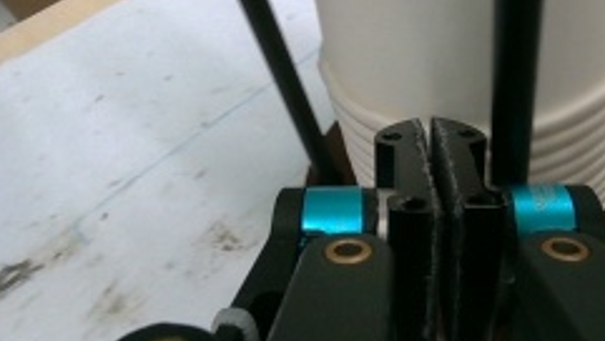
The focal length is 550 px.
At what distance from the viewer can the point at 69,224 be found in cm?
20.0

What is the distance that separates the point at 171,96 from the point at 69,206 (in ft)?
0.199

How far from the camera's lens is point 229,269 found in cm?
16.7

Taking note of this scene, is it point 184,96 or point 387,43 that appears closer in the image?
point 387,43

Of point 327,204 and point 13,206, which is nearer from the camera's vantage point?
point 327,204

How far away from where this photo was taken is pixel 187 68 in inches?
9.83

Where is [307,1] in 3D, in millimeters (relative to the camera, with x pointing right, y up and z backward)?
(4, 80, -266)

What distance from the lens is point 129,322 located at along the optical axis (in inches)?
6.47

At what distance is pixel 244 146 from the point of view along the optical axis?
20.4cm

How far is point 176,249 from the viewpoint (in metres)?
0.179

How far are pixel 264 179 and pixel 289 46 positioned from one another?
0.080 metres

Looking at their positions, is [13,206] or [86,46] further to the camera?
[86,46]

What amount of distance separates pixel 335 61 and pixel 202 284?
0.288 ft

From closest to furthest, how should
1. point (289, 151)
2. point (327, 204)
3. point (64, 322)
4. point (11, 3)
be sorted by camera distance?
point (327, 204)
point (64, 322)
point (289, 151)
point (11, 3)

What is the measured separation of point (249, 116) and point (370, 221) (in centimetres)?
13.8

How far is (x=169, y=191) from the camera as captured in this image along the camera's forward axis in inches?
7.79

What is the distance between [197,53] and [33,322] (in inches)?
5.20

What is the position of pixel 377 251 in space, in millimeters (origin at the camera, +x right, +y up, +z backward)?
(10, -11, -70)

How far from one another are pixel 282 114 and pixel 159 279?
0.250ft

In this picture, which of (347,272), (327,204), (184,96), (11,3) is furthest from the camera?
(11,3)

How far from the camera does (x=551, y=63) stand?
8.8 cm

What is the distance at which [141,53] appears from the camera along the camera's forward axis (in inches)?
10.56

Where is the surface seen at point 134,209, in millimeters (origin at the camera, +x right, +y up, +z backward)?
(-56, -14, -197)
